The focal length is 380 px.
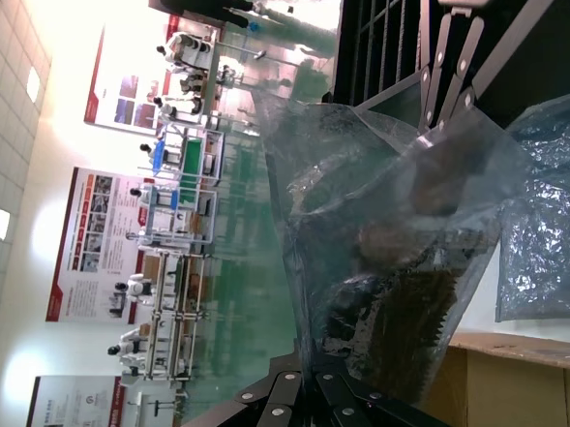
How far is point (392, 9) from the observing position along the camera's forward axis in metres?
0.519

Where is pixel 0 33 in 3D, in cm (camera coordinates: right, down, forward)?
(-365.8, -231.5, 487.0)

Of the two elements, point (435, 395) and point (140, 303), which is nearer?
point (435, 395)

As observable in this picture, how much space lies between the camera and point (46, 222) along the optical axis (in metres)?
6.010

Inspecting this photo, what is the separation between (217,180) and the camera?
6.099 m

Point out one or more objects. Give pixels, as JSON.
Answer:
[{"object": "bag", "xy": [370, 233]}, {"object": "graphics card", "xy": [408, 310]}]

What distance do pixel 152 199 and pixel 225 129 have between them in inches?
65.49

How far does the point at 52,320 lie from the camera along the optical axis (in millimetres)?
5974

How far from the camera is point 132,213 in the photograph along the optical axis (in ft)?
20.302

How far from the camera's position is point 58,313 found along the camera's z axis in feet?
19.653

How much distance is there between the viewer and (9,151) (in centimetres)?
546.6

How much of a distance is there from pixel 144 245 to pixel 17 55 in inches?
125.65

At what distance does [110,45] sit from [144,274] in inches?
149.02

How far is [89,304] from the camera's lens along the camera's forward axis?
19.926 ft

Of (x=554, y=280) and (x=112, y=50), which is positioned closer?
(x=554, y=280)

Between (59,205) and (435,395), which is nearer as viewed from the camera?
(435,395)

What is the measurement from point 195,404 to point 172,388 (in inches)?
27.50

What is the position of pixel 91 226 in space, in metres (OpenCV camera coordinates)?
(-3.102, 0.202, 6.093)
